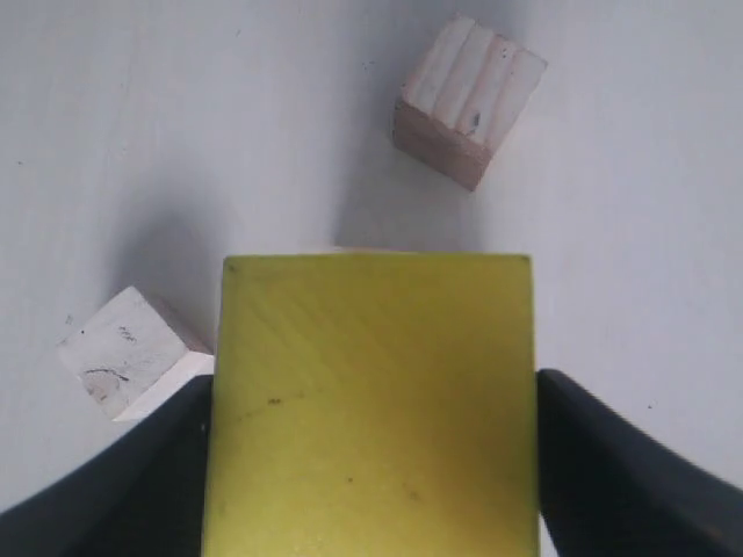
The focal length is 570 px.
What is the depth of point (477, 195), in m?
0.291
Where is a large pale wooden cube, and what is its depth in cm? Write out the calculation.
Position in the image: (468, 92)
Edges: (425, 162), (499, 36)
Size in pixels = √((499 − 425)² + (162 − 36)²) = 146 px
Actual size ≈ 6.6 cm
Depth = focal length × actual size ÷ size in pixels = 570 × 6.6 ÷ 146 = 25.8 cm
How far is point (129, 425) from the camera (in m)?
0.268
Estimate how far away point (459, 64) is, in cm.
25.4
